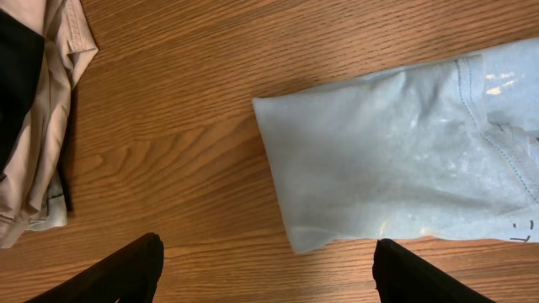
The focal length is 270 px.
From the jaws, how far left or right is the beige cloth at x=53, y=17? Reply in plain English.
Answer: Roughly 20.8 cm to the left for the beige cloth at x=53, y=17.
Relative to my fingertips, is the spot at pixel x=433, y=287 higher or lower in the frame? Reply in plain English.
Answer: In the frame, the spot at pixel x=433, y=287 appears lower than the fingertips.
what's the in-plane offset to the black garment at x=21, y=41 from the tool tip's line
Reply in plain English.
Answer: Move 21.3 cm to the left and 5.5 cm up to align with the black garment at x=21, y=41.
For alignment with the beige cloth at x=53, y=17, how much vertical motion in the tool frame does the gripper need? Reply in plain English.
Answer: Shift 7.4 cm up to line up.
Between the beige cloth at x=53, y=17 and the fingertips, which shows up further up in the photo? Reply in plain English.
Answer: In the photo, the beige cloth at x=53, y=17 appears further up.
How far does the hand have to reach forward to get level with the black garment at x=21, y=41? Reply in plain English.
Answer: About 17.8 cm along the axis.
